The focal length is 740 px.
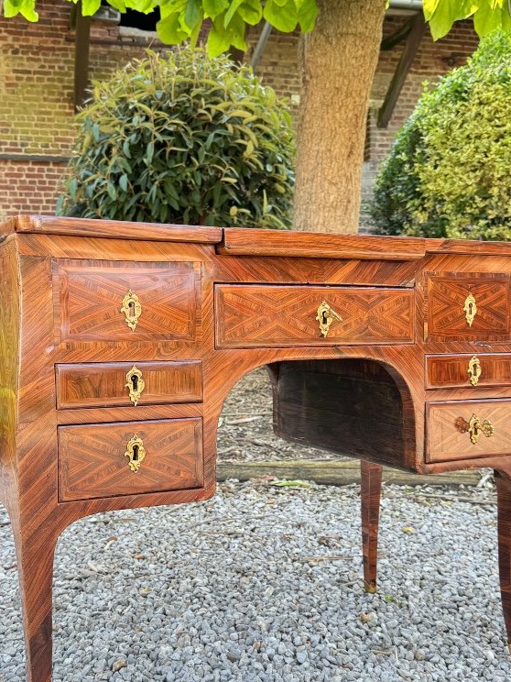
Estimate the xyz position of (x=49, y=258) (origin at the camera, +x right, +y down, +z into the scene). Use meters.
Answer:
(-0.38, -0.15, 1.38)

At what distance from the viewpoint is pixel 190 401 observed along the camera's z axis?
154cm

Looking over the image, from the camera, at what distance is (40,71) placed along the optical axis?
27.2 feet

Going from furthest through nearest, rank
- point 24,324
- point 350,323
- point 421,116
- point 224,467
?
point 421,116 → point 224,467 → point 350,323 → point 24,324

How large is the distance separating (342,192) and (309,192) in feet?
0.57

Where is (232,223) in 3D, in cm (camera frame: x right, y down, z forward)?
(-15, -73, 466)

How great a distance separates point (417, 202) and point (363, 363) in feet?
15.3

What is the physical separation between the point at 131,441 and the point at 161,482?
109 mm

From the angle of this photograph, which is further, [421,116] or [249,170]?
[421,116]

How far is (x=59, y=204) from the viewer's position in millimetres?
5043

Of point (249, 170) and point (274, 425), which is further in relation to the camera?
point (249, 170)

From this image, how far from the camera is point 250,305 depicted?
161cm

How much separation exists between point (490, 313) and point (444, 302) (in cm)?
17

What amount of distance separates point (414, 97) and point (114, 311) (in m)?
8.47

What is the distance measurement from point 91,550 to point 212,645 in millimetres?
999

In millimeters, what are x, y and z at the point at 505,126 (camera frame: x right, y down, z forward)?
(1899, -1625, 5792)

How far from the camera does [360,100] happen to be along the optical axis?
4003 mm

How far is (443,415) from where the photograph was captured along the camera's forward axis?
1.88 metres

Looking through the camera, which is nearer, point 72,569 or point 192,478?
point 192,478

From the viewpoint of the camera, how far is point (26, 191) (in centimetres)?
823

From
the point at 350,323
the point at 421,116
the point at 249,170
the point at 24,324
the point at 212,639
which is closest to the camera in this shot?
the point at 24,324

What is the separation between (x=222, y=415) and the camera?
4474mm

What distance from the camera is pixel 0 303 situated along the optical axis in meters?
1.51
